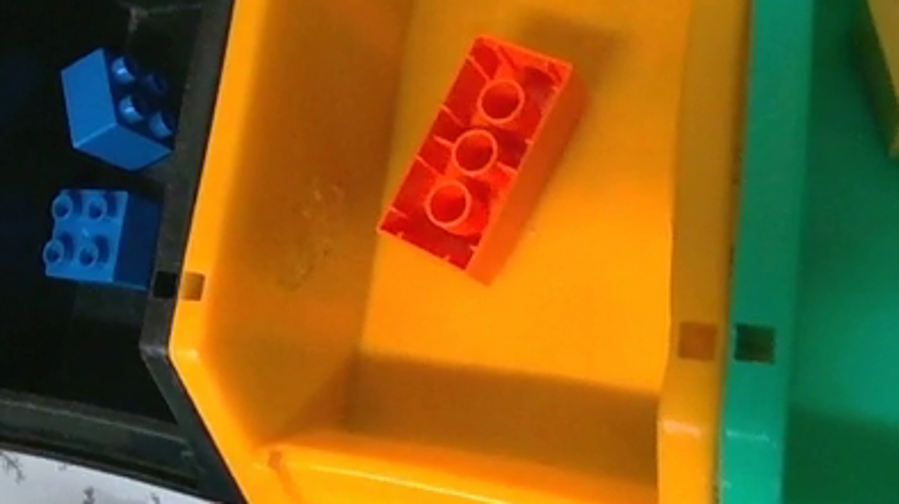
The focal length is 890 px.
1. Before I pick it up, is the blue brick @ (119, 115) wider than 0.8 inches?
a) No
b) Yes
b
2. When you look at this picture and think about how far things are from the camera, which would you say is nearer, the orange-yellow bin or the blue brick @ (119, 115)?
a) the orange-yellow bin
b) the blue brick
a
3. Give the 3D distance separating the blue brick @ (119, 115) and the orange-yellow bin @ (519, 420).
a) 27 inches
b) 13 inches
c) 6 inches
c
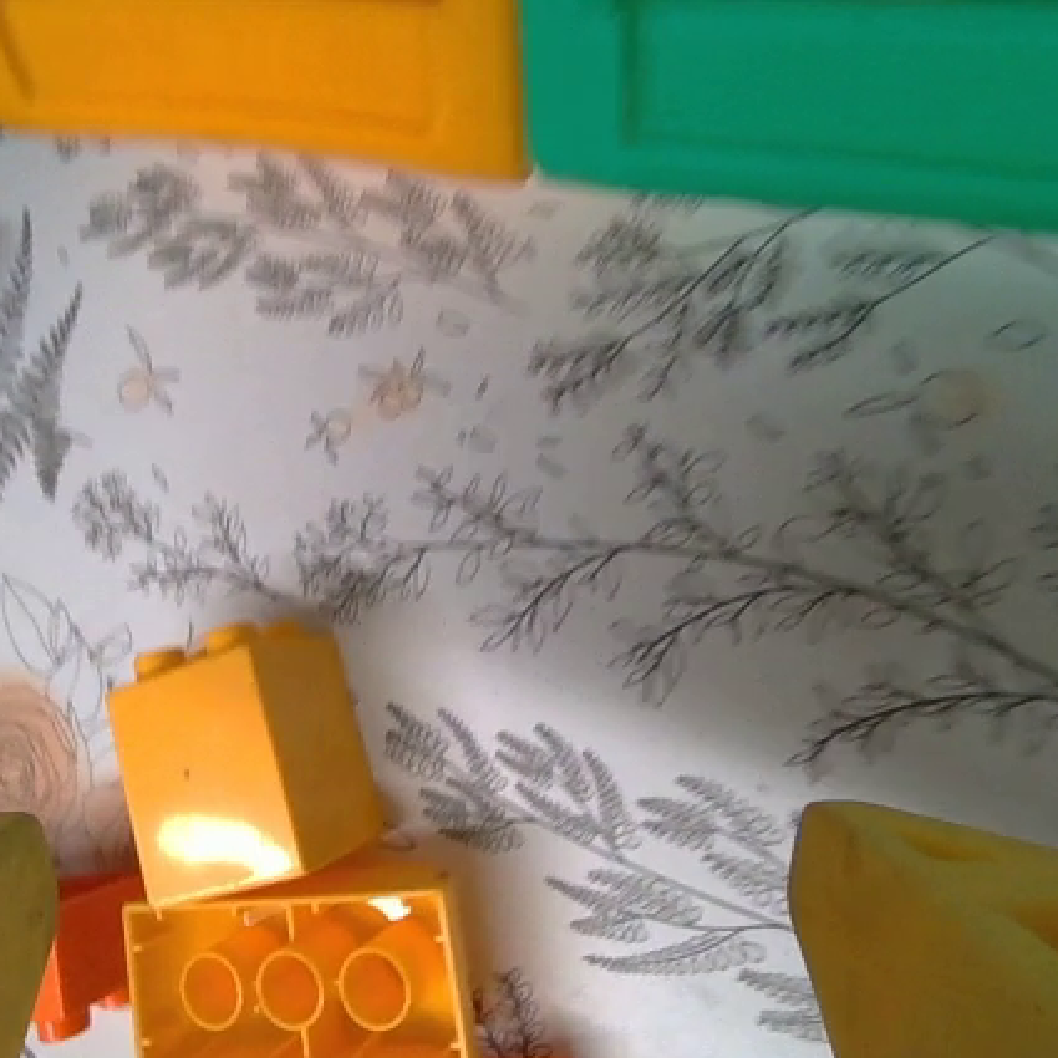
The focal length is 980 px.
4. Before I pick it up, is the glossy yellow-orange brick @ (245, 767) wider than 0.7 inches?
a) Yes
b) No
a
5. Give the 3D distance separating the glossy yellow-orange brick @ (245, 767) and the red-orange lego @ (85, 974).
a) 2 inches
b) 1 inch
a
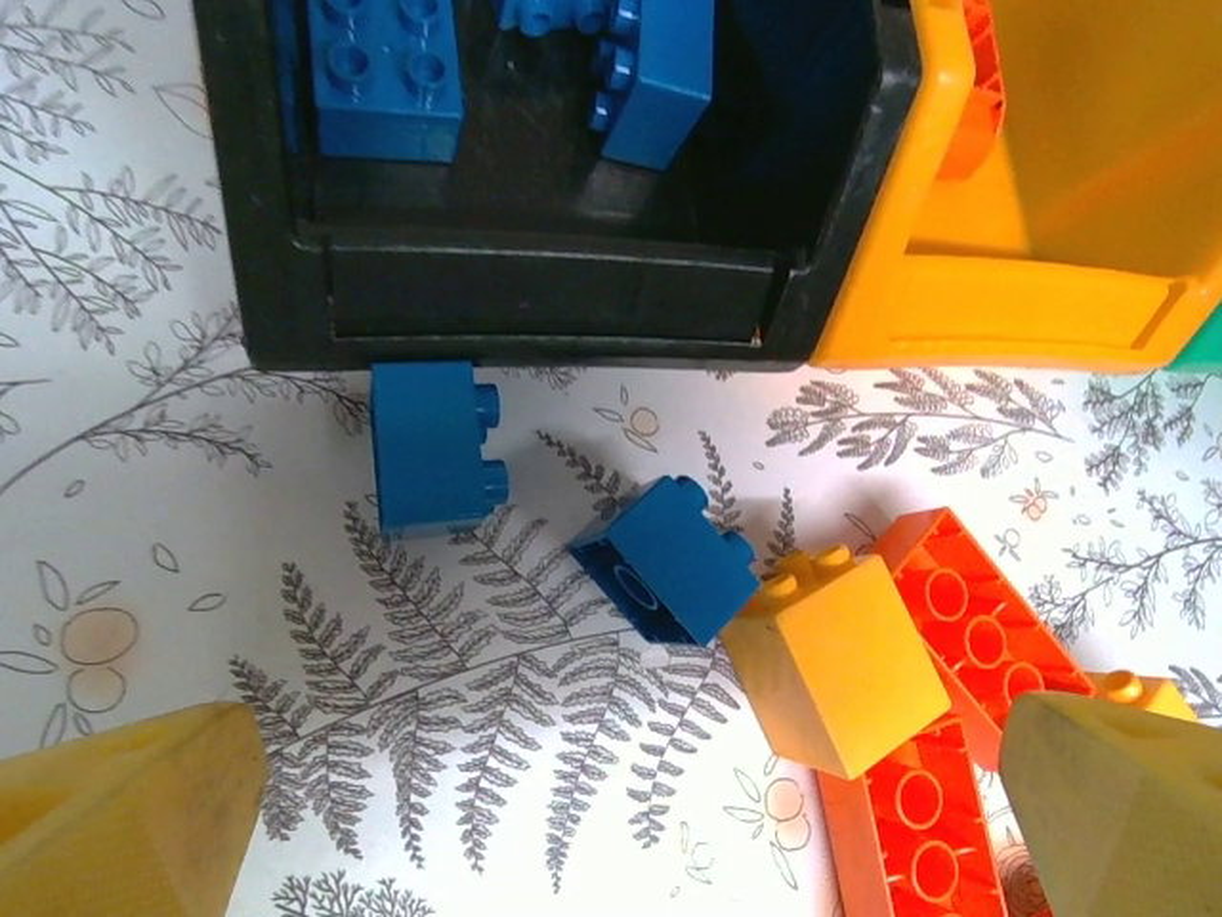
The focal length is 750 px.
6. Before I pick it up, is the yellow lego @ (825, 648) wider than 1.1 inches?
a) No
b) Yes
b
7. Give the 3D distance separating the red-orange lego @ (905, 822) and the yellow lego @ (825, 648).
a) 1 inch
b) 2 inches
b
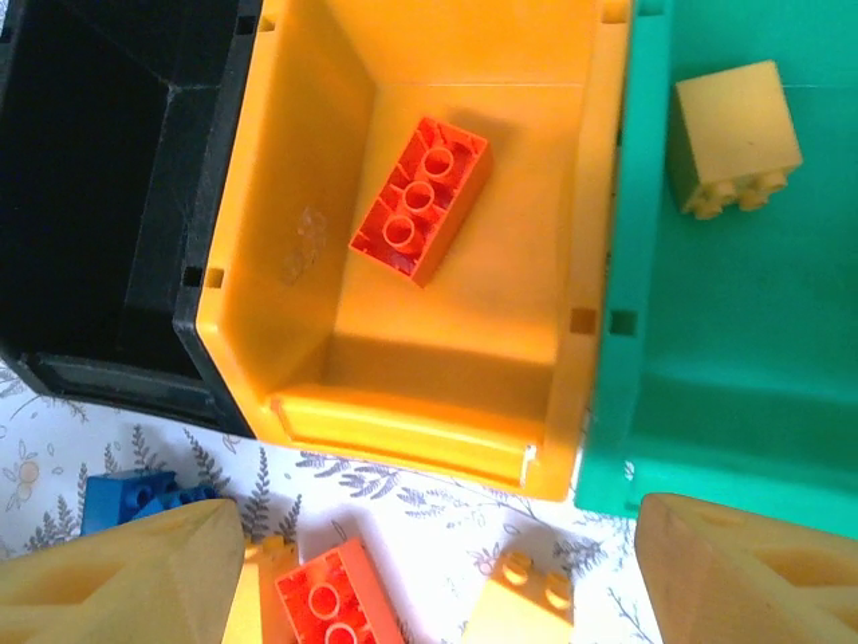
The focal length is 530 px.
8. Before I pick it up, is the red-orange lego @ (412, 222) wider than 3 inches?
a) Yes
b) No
b
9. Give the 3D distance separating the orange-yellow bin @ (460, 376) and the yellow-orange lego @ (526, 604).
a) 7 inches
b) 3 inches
b
